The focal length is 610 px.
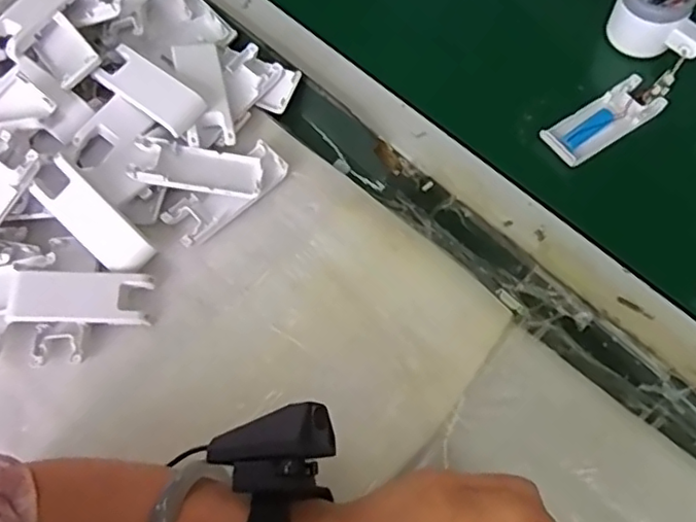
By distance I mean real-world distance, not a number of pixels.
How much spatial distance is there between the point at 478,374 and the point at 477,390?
0.46 inches

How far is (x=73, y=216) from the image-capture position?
462 mm

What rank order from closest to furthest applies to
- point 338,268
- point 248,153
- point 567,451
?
point 567,451, point 338,268, point 248,153

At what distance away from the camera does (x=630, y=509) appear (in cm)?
38.9

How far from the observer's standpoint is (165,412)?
41.8cm

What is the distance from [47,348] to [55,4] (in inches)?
11.68

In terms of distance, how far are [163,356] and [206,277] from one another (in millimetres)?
68

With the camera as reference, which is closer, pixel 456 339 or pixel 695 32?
pixel 456 339

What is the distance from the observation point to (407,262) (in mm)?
452

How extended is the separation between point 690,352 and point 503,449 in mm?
149

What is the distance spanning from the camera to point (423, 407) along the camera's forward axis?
1.363 feet

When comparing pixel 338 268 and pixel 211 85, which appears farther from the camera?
pixel 211 85

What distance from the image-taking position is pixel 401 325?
0.43m

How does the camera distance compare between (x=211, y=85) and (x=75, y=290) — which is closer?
(x=75, y=290)

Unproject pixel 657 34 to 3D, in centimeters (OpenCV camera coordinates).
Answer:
(26.5, -19.4, 52.8)

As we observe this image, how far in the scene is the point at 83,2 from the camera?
53.3 centimetres

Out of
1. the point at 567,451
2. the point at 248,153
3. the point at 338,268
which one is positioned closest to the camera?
the point at 567,451

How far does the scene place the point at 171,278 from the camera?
0.47 meters

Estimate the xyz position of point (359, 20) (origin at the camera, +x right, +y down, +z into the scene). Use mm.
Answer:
(15, -307, 780)

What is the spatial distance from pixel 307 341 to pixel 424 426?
100 mm

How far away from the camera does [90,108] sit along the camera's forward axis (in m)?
0.50

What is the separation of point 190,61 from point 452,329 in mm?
317

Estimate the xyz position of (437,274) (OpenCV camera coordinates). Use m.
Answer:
(0.066, 0.010, 0.450)
